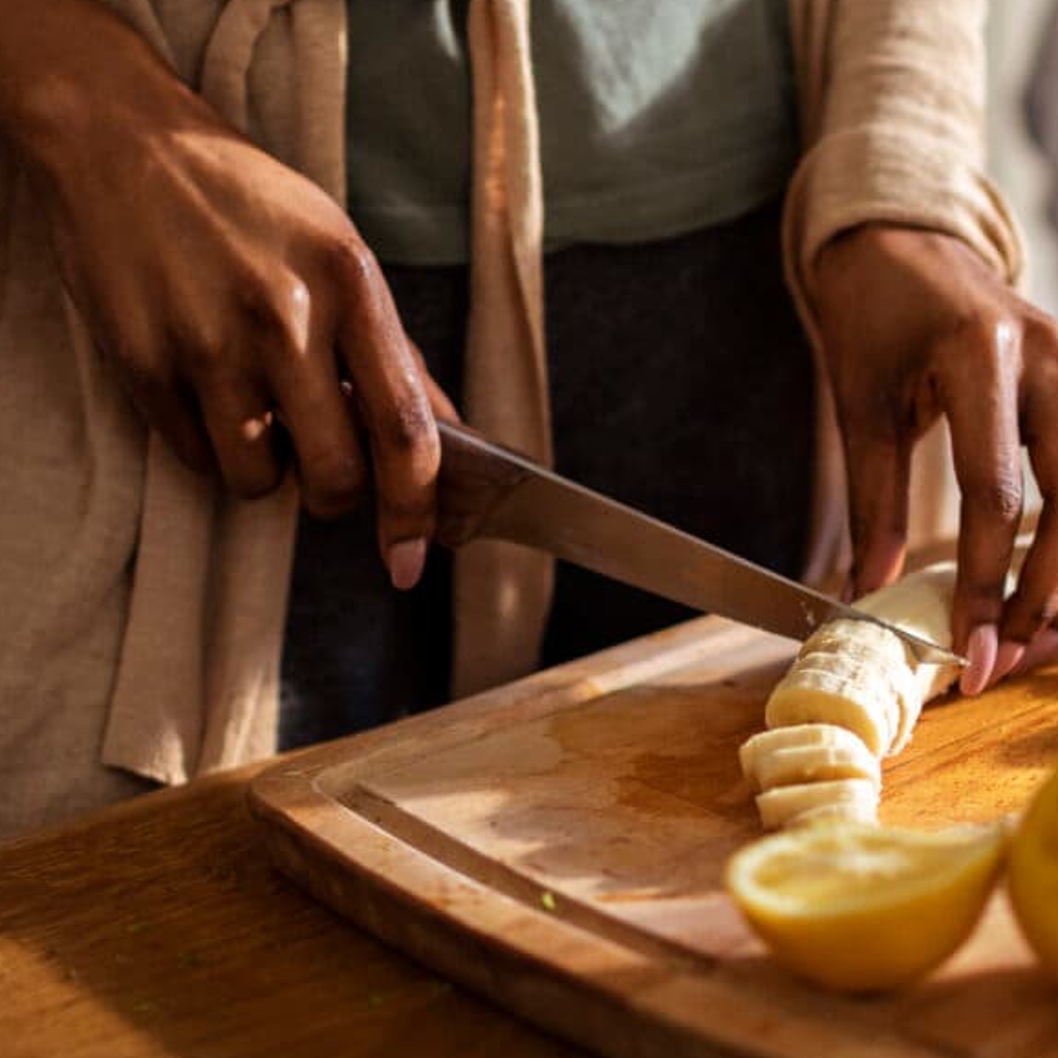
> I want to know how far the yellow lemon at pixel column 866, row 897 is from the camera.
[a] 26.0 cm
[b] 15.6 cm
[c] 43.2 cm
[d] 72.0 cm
d
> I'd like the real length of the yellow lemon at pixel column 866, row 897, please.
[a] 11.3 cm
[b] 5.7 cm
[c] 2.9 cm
b
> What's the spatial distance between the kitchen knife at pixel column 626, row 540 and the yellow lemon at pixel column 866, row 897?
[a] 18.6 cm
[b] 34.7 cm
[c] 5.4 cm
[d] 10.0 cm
a
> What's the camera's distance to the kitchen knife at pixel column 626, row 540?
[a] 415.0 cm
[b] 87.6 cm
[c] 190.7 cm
b
